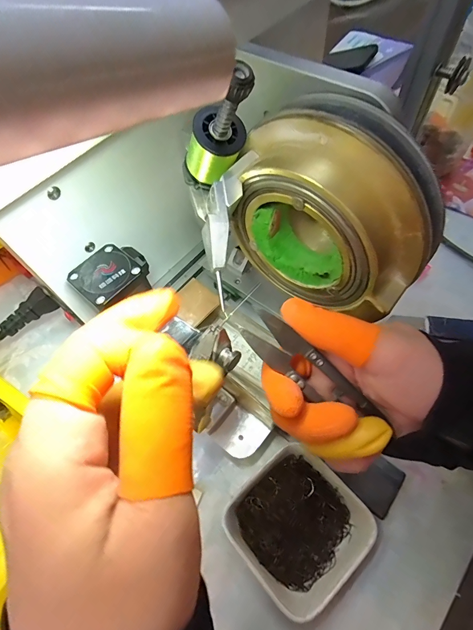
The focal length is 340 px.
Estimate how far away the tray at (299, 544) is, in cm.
23.6
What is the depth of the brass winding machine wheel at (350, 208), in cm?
18.2
